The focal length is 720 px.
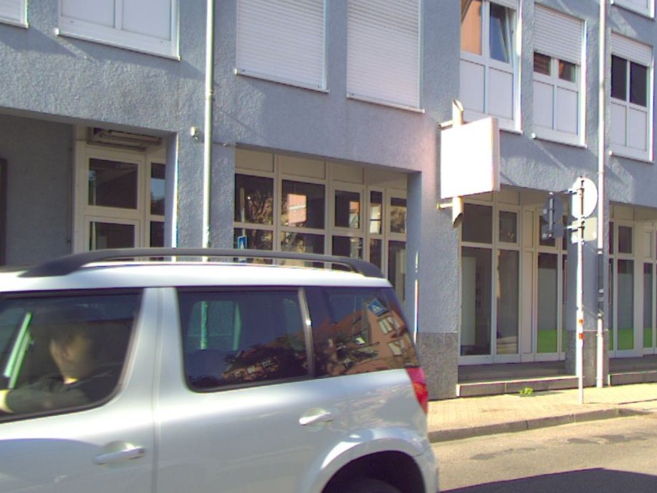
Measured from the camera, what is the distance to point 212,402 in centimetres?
294

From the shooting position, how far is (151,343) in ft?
9.38

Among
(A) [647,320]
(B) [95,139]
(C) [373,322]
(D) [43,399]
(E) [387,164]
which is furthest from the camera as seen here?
(A) [647,320]

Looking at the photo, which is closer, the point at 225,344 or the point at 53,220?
the point at 225,344

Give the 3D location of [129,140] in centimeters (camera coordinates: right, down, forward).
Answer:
(-258, -130, 936)

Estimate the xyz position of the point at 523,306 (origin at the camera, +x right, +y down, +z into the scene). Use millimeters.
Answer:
(3963, 1194, 14827)

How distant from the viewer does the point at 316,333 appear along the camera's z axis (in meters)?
3.34

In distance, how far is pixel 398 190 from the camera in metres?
12.9

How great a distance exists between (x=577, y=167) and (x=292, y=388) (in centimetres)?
1160

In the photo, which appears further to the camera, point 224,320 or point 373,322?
point 373,322

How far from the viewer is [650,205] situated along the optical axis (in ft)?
48.9

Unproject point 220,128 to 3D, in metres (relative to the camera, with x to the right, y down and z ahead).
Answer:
(-1.37, -1.41, 9.16)

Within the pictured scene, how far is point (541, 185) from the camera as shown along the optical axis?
12.9 m

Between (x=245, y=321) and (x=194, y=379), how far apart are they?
1.13 feet

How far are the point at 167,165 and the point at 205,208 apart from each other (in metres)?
0.67

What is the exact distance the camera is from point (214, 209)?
9021 millimetres

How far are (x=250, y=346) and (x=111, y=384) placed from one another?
52.2 inches

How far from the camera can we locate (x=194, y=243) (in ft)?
29.0

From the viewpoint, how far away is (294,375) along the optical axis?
312 centimetres

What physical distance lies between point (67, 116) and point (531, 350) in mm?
10470

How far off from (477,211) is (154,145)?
820cm

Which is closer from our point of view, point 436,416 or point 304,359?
point 304,359

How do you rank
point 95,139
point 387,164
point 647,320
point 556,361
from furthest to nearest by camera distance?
point 647,320 → point 556,361 → point 387,164 → point 95,139
